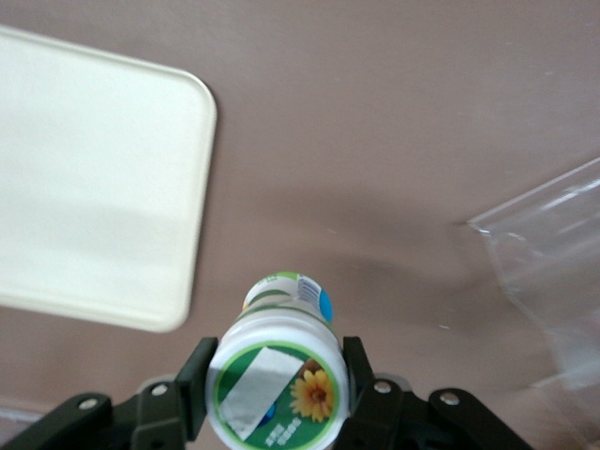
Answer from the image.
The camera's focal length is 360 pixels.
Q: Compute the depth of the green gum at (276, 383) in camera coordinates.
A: 131 millimeters
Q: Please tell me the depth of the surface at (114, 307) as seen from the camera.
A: 392 millimeters
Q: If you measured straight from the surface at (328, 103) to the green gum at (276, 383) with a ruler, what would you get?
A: 272 millimeters
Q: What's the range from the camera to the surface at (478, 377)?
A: 434 millimeters
